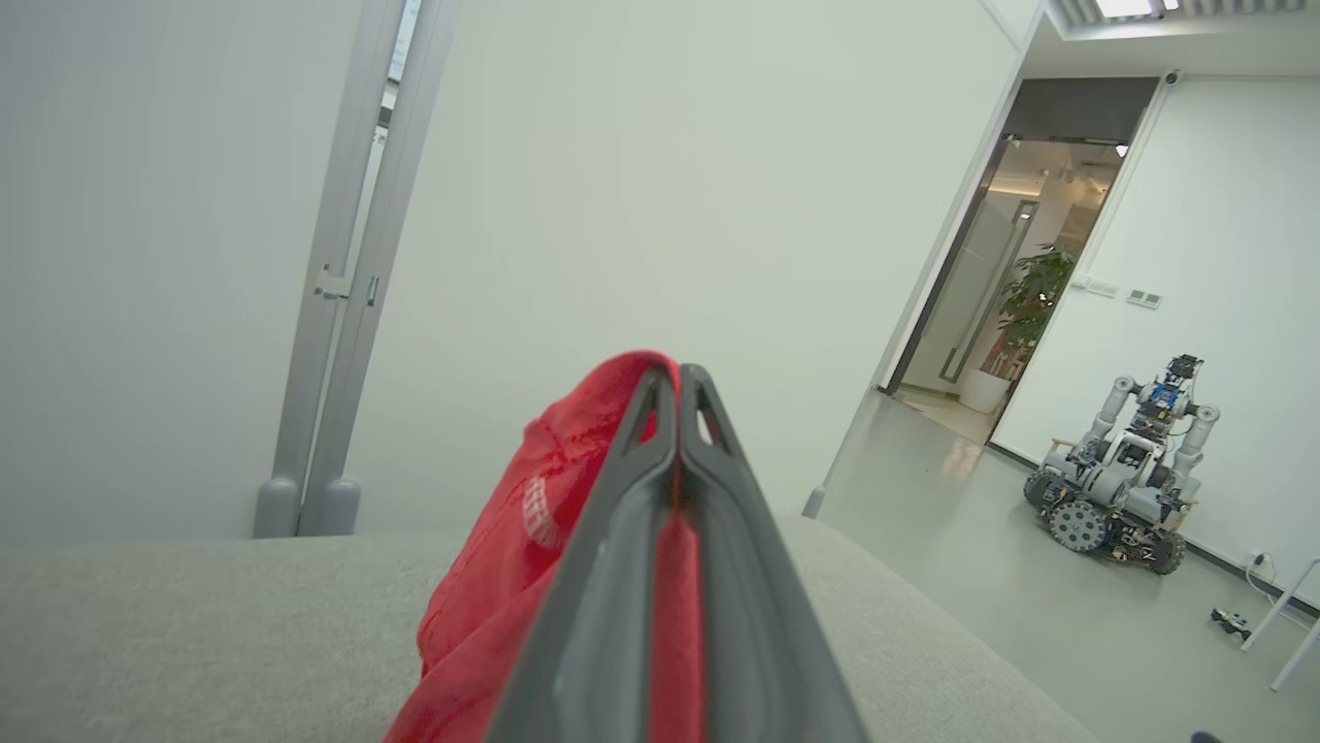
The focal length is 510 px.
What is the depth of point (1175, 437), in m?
2.20
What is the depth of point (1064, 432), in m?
3.04
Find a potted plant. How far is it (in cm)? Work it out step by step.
Pixel: (1033, 292)
Endpoints: (974, 409), (1054, 244)
Size in pixels = sqrt((1054 - 974)^2 + (409 - 244)^2) = 183 px
Actual size: about 128.6 cm
Distance = focal length * actual size / size in pixels = 510 * 128.6 / 183 = 358.4 cm
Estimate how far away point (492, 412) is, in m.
0.70
